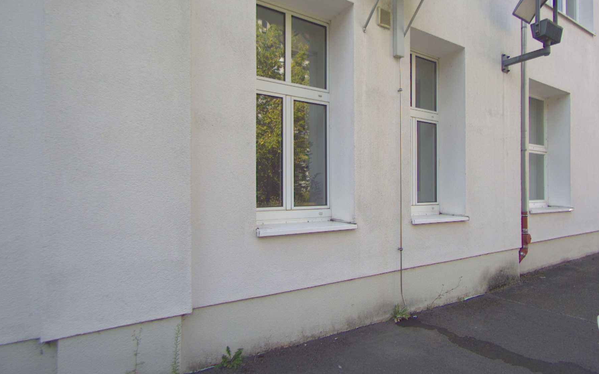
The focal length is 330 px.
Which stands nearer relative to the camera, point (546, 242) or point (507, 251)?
point (507, 251)

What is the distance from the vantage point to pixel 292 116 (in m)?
3.53

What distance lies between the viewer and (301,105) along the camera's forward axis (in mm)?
3604

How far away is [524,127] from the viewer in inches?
250

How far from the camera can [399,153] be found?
3860 millimetres

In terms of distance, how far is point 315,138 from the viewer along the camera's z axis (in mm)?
4196

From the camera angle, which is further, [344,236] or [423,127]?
[423,127]

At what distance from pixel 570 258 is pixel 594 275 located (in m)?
1.12

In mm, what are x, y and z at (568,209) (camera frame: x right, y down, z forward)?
(5508, 439, 6849)

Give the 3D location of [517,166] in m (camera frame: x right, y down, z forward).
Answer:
(3.56, -0.33, 5.44)

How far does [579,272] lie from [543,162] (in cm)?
224

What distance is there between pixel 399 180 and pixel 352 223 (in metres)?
0.81

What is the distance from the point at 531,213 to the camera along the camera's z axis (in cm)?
658

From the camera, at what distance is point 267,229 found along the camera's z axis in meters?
3.36

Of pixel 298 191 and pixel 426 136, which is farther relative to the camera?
pixel 426 136

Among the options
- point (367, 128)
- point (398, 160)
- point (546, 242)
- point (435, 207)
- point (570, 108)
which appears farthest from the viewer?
point (570, 108)

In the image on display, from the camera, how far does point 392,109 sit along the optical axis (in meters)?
3.81

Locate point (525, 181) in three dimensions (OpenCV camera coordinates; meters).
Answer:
(4.54, -0.11, 6.70)

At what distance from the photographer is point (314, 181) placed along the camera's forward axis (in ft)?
13.5

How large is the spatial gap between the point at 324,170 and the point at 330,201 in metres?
0.36

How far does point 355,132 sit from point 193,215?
1839mm

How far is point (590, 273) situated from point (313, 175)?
5.66 meters

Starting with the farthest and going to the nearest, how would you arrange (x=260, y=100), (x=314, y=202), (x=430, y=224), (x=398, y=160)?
(x=430, y=224) > (x=314, y=202) > (x=398, y=160) > (x=260, y=100)
